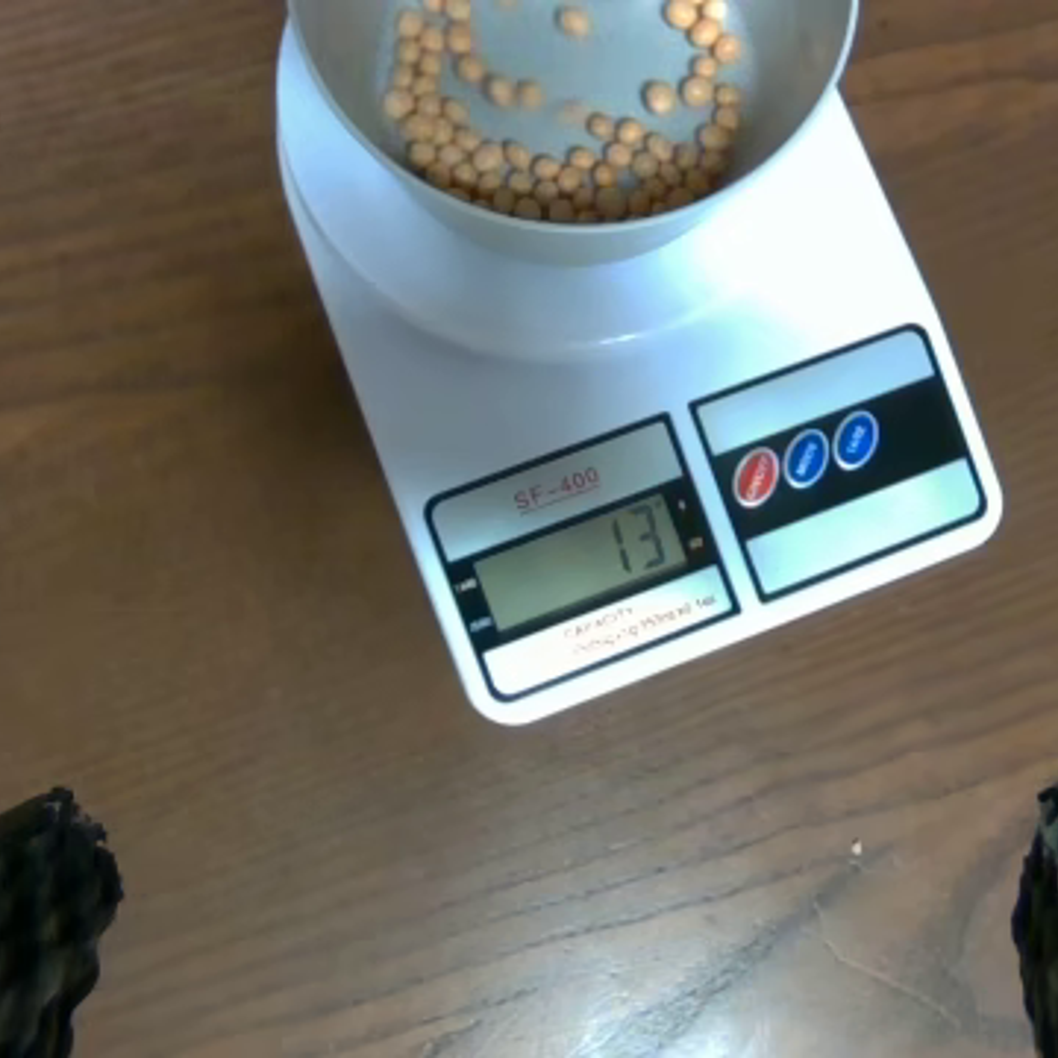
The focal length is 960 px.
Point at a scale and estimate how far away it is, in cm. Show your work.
Position in the image: (677, 439)
Edge pixels: (355, 395), (886, 204)
Size in pixels = √((886 - 355)² + (395 - 204)²) = 564 px
Physical size ≈ 15.0 cm
Depth = focal length × physical size / size in pixels = 960 × 15.0 / 564 = 25.5 cm
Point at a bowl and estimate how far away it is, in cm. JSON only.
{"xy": [595, 69], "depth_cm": 23.7}
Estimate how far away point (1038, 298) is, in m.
0.279
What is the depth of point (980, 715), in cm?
26.0
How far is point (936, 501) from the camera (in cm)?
25.2
